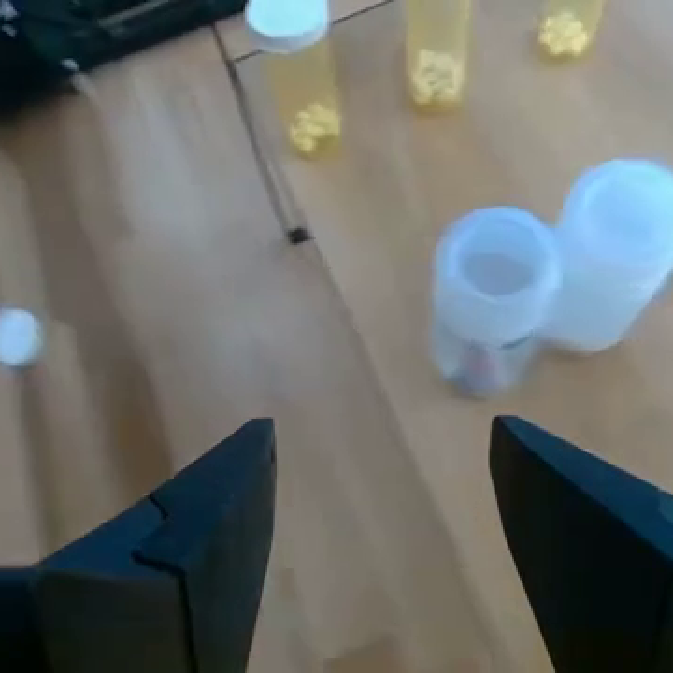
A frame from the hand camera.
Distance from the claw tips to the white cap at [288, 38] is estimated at 145 mm.
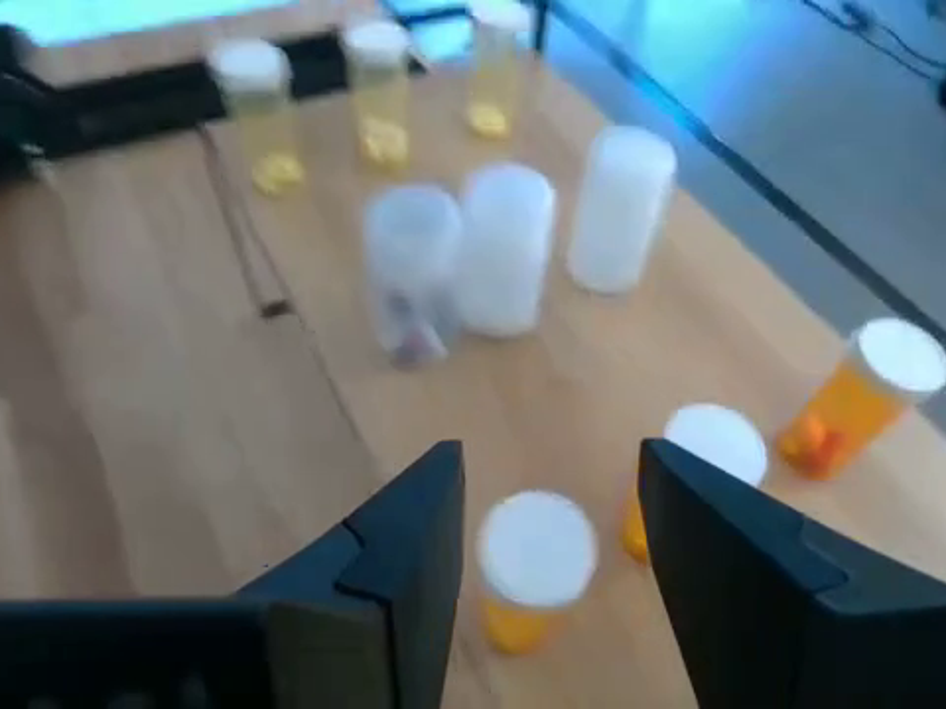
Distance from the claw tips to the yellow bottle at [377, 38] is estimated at 228 mm.
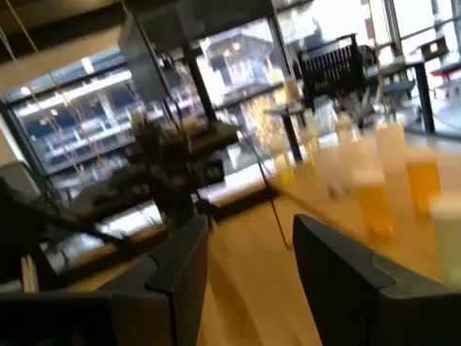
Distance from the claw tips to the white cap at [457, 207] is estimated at 151 mm.
